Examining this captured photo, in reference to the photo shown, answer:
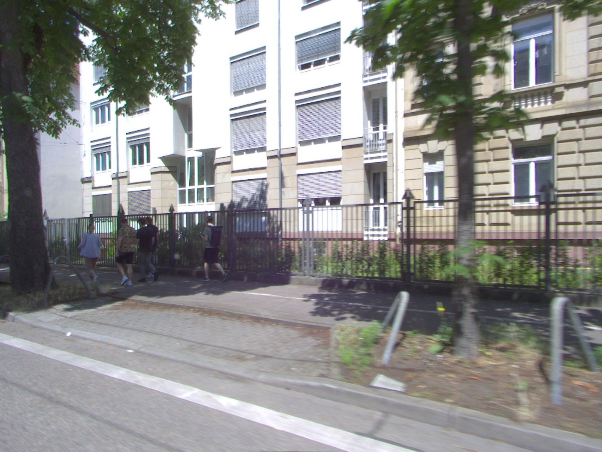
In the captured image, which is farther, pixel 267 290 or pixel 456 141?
pixel 267 290

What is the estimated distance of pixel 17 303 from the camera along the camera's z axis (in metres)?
7.31

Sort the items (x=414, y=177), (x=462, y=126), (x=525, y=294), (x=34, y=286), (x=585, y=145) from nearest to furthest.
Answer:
(x=462, y=126) → (x=525, y=294) → (x=34, y=286) → (x=585, y=145) → (x=414, y=177)

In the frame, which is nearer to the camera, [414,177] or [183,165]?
[414,177]

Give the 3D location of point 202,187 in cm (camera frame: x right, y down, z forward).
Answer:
(-540, -205, 2008)

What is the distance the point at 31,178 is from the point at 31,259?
1759 millimetres

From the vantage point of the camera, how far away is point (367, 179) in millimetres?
15257

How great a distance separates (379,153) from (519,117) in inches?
439

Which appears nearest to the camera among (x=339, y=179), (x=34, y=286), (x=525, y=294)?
(x=525, y=294)

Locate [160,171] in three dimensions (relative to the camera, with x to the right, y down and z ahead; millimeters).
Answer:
(-7987, -3000, 20833)

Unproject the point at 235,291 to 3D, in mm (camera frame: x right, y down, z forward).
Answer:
(-1561, 1489, 8699)

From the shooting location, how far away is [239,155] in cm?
1832

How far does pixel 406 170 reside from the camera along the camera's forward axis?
1415cm

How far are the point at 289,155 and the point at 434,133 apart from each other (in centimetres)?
1244

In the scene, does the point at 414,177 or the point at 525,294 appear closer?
the point at 525,294

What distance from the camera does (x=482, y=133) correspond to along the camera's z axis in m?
3.93

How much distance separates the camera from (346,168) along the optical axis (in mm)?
15277

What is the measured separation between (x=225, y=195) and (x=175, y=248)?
6815 millimetres

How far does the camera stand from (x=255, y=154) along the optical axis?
58.5 ft

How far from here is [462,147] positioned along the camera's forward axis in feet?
12.8

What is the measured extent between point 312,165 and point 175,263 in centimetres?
715

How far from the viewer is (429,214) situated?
13.7 m

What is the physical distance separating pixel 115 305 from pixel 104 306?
22 cm
